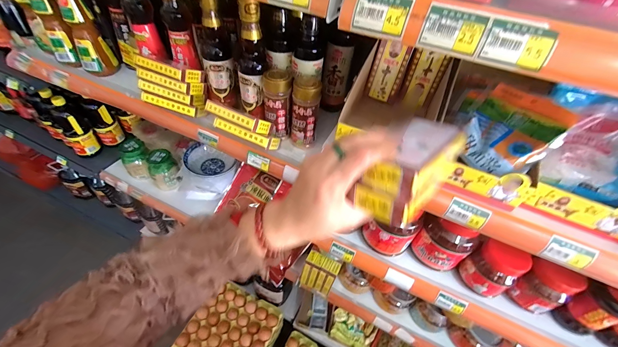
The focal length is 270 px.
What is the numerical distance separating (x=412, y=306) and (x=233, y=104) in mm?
732

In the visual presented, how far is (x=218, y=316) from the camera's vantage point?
3.370 feet

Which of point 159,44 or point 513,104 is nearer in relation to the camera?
point 513,104

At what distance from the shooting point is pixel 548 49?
22.1 cm

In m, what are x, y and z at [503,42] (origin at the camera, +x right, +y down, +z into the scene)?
(0.166, -0.112, 0.229)

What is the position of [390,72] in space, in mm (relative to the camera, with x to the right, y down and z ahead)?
(154, -190, 504)

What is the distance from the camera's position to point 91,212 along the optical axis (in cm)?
168.6

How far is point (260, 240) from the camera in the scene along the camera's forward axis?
0.880 feet

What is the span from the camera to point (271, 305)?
1.064 metres

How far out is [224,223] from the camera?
287 mm

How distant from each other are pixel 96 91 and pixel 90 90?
12 mm

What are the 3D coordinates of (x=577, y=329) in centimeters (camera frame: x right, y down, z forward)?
(49.1, 28.5, 49.1)

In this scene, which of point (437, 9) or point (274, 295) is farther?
point (274, 295)

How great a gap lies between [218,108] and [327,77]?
24.5cm

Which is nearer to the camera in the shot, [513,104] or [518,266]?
[513,104]

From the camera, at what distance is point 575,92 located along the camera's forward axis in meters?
0.395

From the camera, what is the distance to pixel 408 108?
53.4 centimetres

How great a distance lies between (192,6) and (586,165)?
2.458ft

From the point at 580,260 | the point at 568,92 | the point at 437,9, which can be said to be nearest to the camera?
the point at 437,9

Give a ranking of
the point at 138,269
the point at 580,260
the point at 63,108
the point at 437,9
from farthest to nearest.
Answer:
the point at 63,108 → the point at 580,260 → the point at 138,269 → the point at 437,9

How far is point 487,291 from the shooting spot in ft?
1.652

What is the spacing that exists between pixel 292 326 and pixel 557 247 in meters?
1.066

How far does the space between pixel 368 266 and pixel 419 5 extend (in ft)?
1.569
